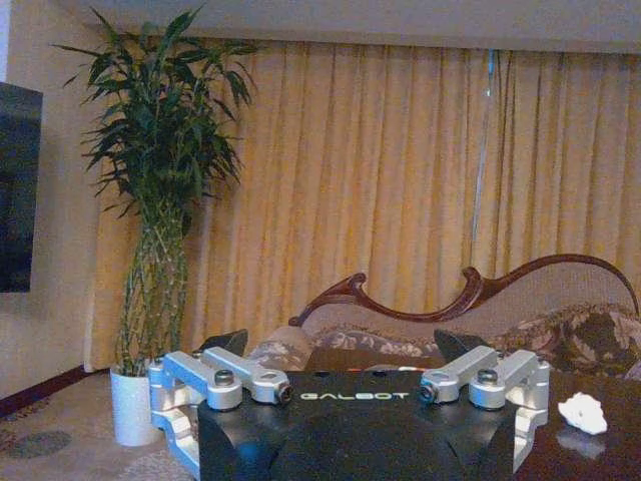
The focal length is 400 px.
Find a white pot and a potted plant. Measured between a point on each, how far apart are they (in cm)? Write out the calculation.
White pot: pixel (134, 430), depth ≈ 186.4 cm
Potted plant: pixel (161, 147), depth ≈ 186.2 cm
Difference across the image ≈ 135.4 cm
Depth difference = 186.4 − 186.2 = 0.2 cm
Distance = √(difference across the image² + depth difference²) = √(135.4² + 0.2²) = 135.4 cm
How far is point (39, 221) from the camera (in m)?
2.20
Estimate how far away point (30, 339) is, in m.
2.21
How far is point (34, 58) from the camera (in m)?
2.10
